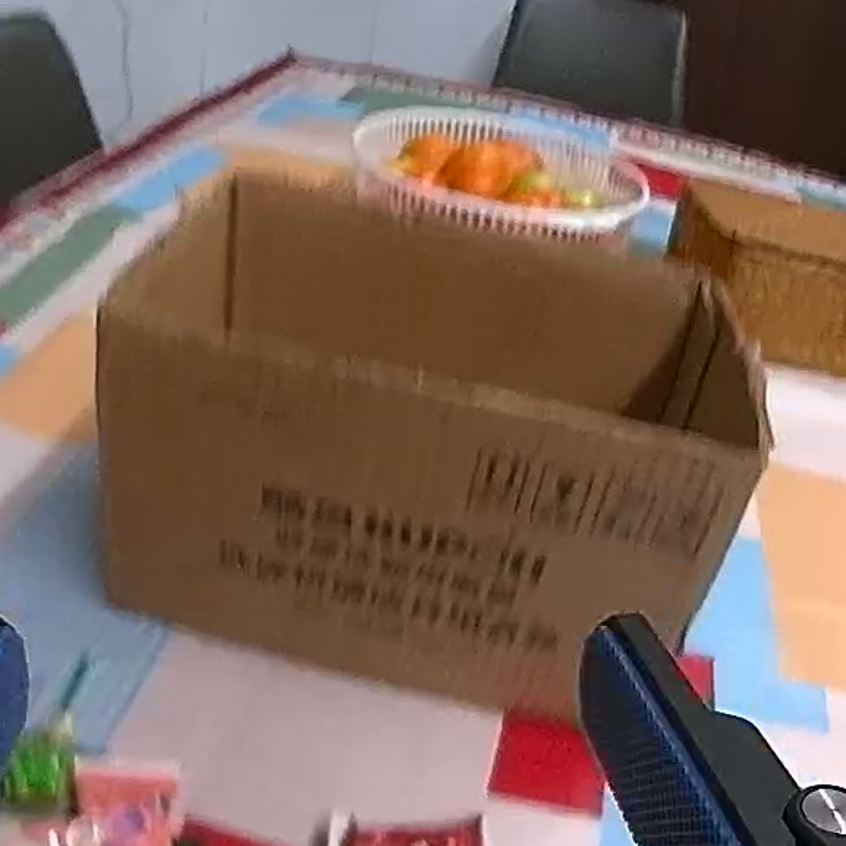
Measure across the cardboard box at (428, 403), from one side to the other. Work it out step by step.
Actual size ≈ 20.1 cm
Opposite edges: (366, 675), (469, 229)
Size in pixels = √((469 − 366)² + (675 − 229)²) = 458 px
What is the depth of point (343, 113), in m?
1.095
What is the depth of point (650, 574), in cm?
29.0
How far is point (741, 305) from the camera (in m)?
0.617
